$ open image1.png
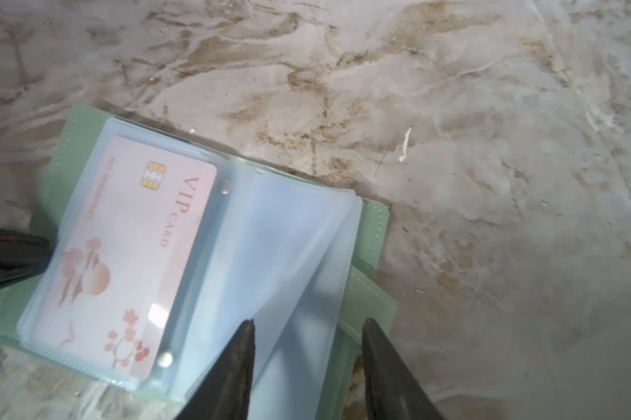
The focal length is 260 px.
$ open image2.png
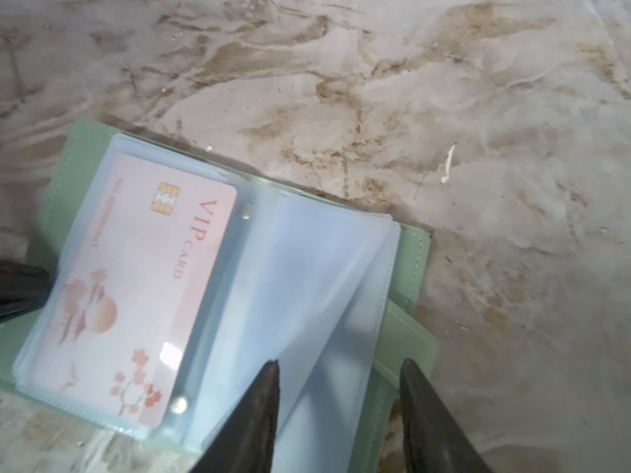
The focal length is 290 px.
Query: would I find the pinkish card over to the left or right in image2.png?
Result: left
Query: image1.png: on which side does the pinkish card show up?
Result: left
